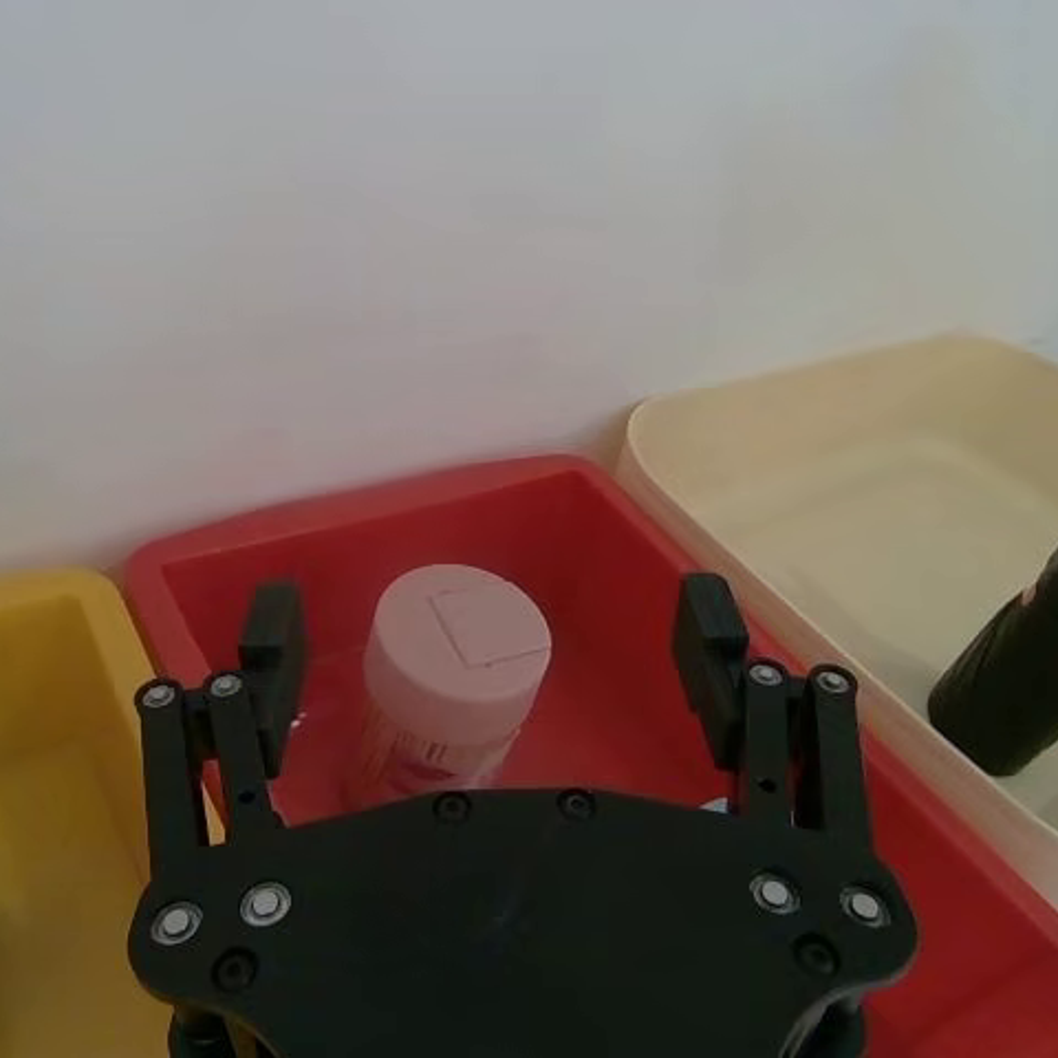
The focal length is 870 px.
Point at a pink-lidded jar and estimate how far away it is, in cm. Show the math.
Position in the image: (459, 640)
Opposite edges: (366, 680), (532, 701)
Size in the image = √((532 - 366)² + (701 - 680)²) = 167 px
True size ≈ 4.6 cm
Depth = focal length · true size / size in the image = 870 · 4.6 / 167 = 24.0 cm
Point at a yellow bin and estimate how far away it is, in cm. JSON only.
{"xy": [34, 662], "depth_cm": 24.0}
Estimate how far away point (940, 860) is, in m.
0.252
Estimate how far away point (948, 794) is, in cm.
25.8
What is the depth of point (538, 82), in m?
0.251
